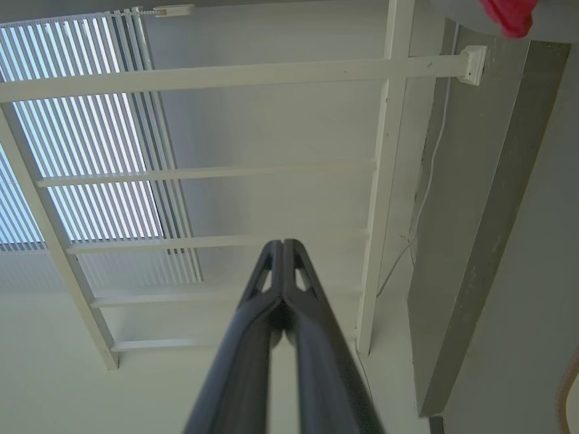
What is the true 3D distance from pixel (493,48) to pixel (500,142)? 17.6 centimeters.
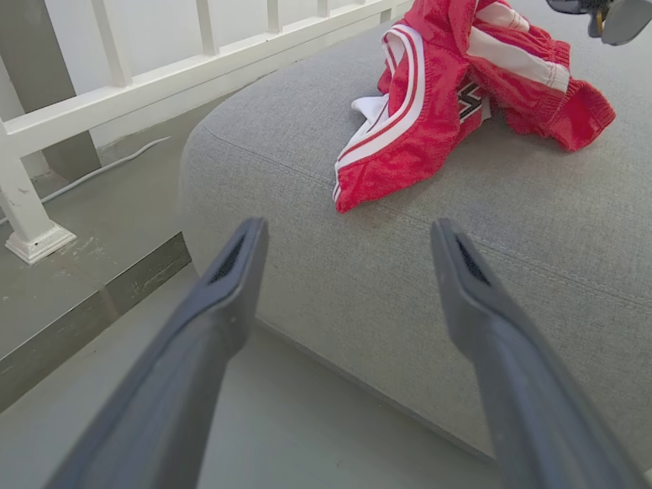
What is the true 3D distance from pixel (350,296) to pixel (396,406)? 19.9 centimeters.
